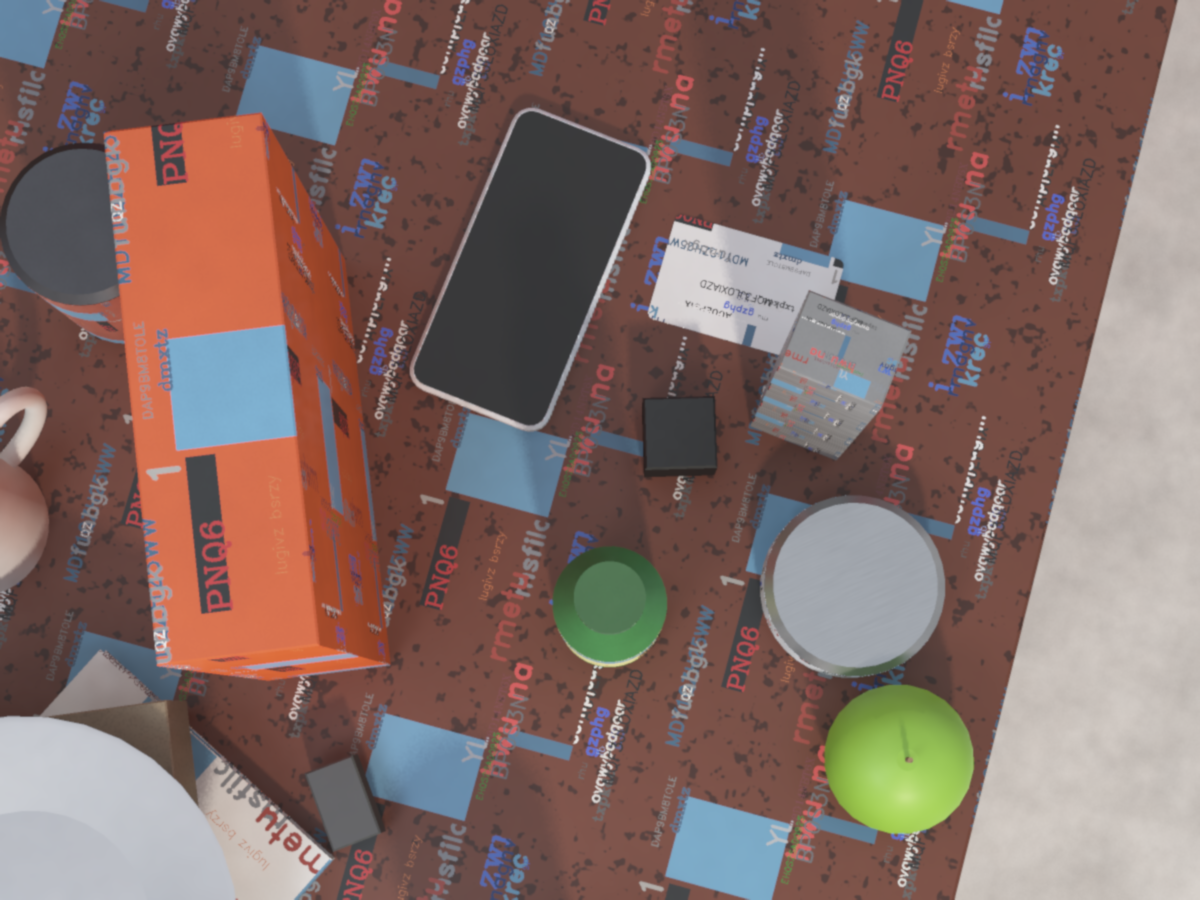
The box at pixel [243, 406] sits 0.829 metres from the camera.
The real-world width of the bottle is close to 0.049 metres.
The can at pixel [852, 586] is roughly 0.086 metres across.
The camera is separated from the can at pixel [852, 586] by 1.054 metres.
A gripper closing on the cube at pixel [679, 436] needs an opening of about 0.034 metres.
